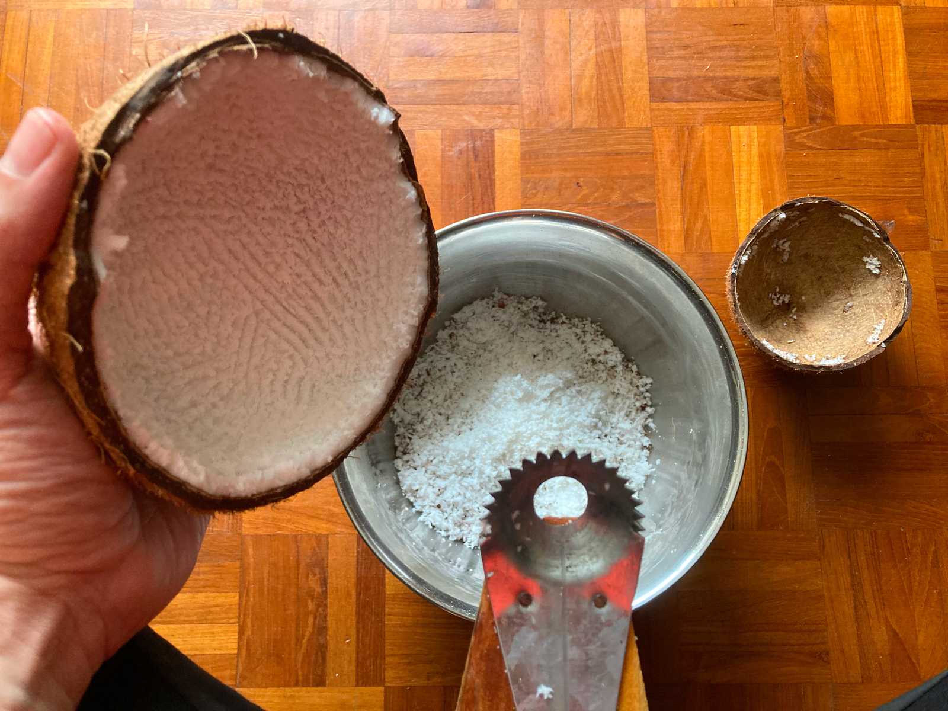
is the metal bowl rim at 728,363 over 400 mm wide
no
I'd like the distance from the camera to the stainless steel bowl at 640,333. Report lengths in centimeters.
62.7
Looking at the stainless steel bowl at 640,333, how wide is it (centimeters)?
24.2
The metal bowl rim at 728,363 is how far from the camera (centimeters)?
56.7
